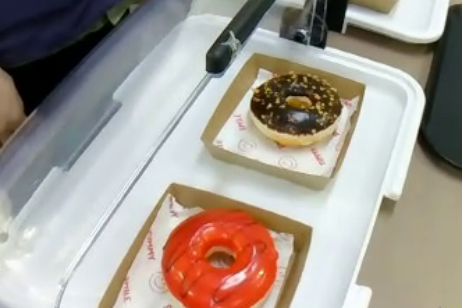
1. Is a left pan the correct fix for the shallow brown cardboard tray at (x=348, y=88) being off-centre?
A. no
B. yes
A. no
2. To make the chocolate donut at (x=295, y=108) bump the red donut at (x=212, y=290) by a sideways shove, should the shove go leftward or rightward, as the camera sees it?
A. leftward
B. rightward
A. leftward
3. If this image had been mistakenly mirrored left-to-right, on which side of the chocolate donut at (x=295, y=108) would the red donut at (x=212, y=290) appear, right or left?
A. right
B. left
A. right
4. Sweeping a ruler's edge bottom-to-top across the picture, which object does it meet first, the red donut at (x=212, y=290) or the chocolate donut at (x=295, y=108)?
A. the chocolate donut
B. the red donut
B. the red donut
